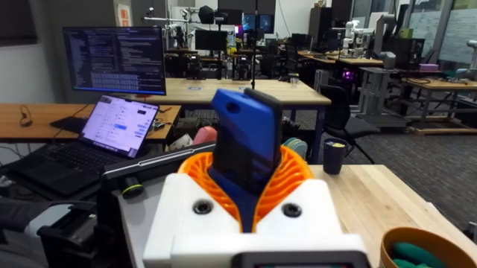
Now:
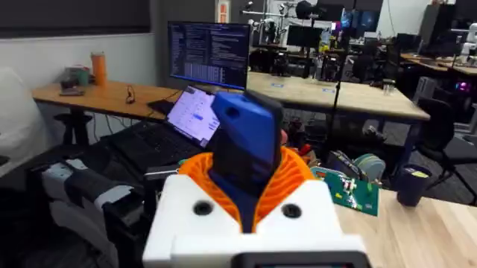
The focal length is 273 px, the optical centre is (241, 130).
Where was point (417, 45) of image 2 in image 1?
[308, 43]
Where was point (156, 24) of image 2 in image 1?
[44, 34]
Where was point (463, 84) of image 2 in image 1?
[347, 73]
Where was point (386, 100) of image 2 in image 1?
[295, 91]
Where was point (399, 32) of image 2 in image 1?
[293, 32]
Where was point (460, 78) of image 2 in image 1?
[345, 68]
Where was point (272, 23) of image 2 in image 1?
[179, 28]
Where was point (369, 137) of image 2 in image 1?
[285, 126]
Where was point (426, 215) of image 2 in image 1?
[348, 178]
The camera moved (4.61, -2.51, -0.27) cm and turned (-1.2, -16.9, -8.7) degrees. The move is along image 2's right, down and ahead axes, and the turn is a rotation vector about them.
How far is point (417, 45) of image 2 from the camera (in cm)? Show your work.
Match in image 1: (308, 43)
Lens distortion: small
With the camera's turn undone = (308, 43) rotated by (1.2, 16.9, 8.7) degrees = (419, 44)
Shift in x = 419 - 417 = 2 px, too small to triangulate
Depth: about 548.6 cm
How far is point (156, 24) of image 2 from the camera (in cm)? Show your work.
Match in image 1: (44, 34)
Lens distortion: small
With the camera's turn undone = (44, 34) rotated by (1.2, 16.9, 8.7) degrees = (160, 22)
Shift in x = 160 - 156 = 4 px, too small to triangulate
Depth: about 319.2 cm
